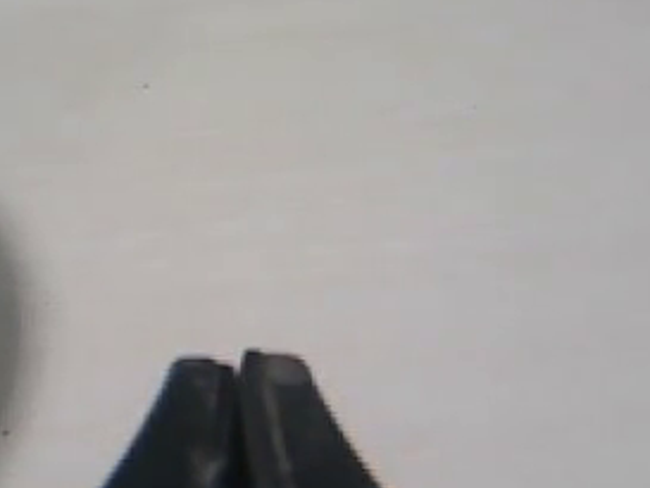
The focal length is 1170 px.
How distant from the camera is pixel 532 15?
494 mm

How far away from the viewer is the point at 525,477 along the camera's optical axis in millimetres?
323

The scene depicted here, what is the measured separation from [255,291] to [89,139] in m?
0.105

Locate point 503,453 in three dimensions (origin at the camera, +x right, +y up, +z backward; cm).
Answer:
(4.8, -5.6, -32.8)

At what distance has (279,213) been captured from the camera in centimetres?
40.2

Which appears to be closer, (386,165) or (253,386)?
(253,386)

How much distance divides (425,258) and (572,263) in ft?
0.152

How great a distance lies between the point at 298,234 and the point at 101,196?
73 millimetres

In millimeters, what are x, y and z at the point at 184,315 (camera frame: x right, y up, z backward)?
(-44, -22, -367)

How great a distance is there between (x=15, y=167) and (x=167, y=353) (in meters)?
0.112

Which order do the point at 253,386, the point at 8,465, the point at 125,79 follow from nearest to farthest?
the point at 253,386
the point at 8,465
the point at 125,79

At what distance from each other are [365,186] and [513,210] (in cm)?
5.1

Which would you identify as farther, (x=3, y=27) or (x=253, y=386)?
(x=3, y=27)

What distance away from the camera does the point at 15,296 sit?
1.225 ft

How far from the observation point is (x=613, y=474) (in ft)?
1.061

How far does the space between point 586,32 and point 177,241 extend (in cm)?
20.1

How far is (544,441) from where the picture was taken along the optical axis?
0.331 m

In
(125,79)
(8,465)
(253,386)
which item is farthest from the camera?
(125,79)

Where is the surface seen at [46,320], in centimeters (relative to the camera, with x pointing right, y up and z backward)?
(-8.7, -2.4, -36.5)

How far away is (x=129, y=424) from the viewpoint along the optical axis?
336mm

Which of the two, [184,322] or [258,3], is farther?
[258,3]

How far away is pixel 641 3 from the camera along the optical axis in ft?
1.635

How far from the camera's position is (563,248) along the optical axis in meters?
0.388
